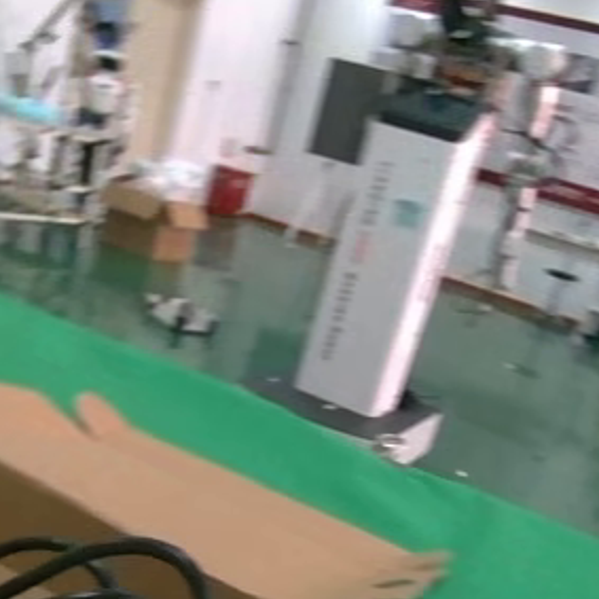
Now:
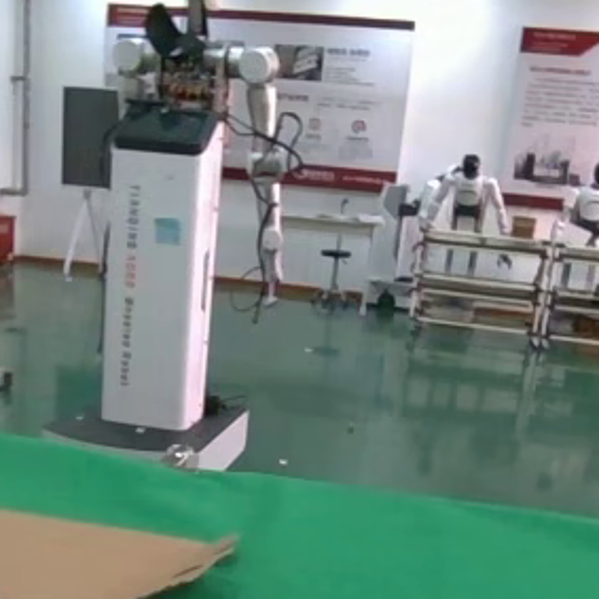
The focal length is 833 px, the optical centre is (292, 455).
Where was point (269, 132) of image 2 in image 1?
[535, 133]
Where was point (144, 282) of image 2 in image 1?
[372, 261]
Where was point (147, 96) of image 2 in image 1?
[421, 74]
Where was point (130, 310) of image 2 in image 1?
[350, 285]
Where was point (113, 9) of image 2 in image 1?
out of view
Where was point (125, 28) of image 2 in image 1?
[405, 10]
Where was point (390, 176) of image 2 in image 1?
out of view
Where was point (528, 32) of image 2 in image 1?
out of view
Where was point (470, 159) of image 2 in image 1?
out of view
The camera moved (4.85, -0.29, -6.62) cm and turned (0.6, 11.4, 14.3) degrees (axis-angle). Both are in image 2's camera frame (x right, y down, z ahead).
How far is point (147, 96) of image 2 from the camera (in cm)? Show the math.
Same point in image 1: (421, 74)
Lens distortion: small
Corrected for the turn = (421, 74) rotated by (-0.6, -11.4, -14.3) degrees = (159, 85)
Shift in x = 159 − 147 = 12 px
Pixels from centre = 159 − 292 = -133 px
Depth = (focal length × move right − pixels from centre × move ahead) / shift = (833 × 4.85 − (-133) × (-6.62)) / 12 = (4040.05 − 880.46) / 12 = 3159.59 / 12 = 263.3 cm
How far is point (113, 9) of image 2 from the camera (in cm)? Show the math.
Same point in image 1: out of view, so can't triangulate
Estimated depth ≈ 638.9 cm
